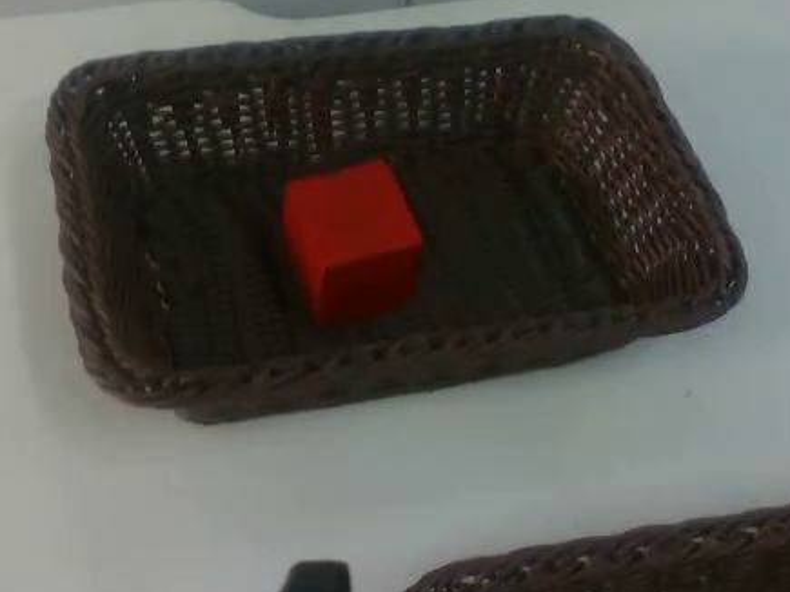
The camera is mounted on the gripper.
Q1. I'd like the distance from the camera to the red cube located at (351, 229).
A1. Approx. 48.6 cm.

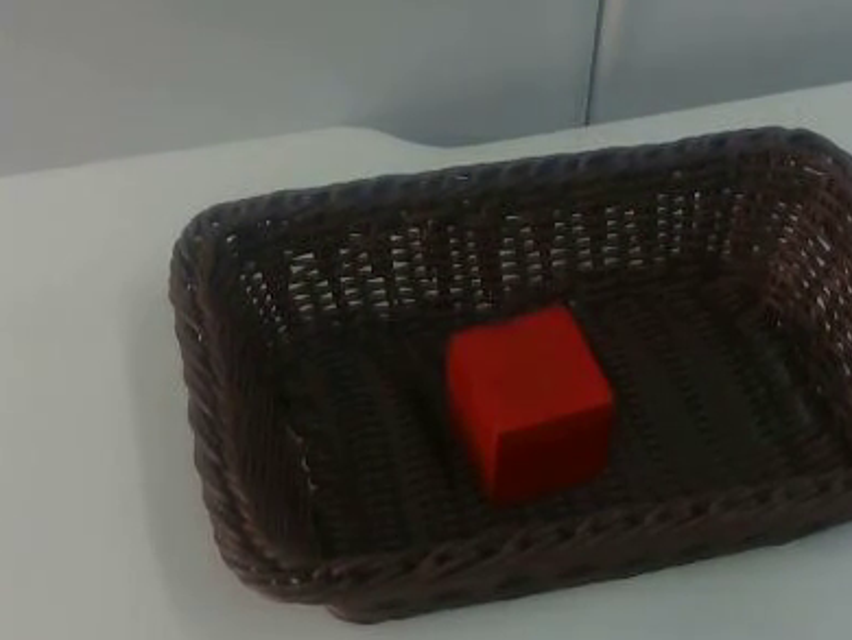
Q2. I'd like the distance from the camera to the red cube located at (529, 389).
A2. Approx. 49.3 cm.

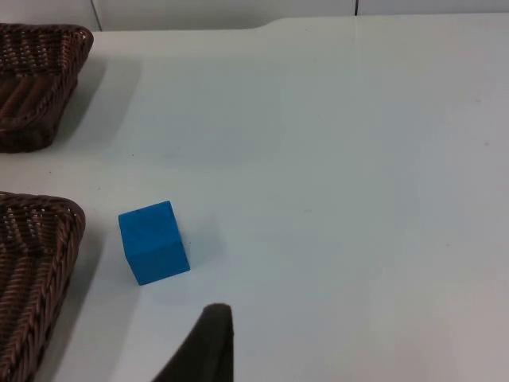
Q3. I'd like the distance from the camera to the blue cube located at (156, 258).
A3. Approx. 42.3 cm.

